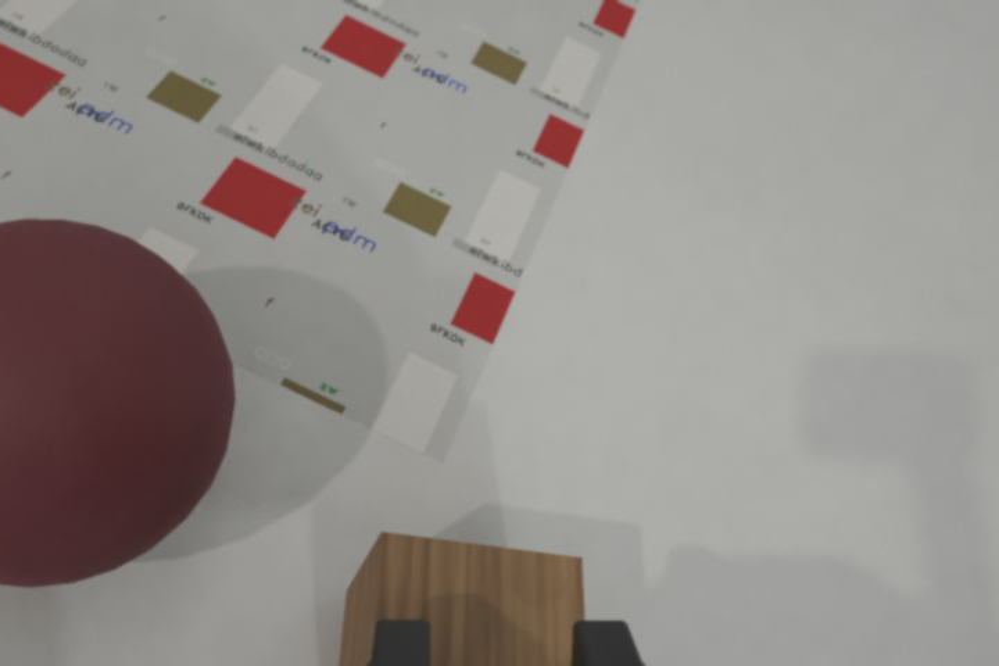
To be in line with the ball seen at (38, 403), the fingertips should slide 7.0 cm left.
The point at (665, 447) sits 10.8 cm from the gripper's fingertips.
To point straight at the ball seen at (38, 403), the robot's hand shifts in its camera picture up.
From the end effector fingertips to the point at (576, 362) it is 11.3 cm.
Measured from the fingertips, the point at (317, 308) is 11.3 cm away.
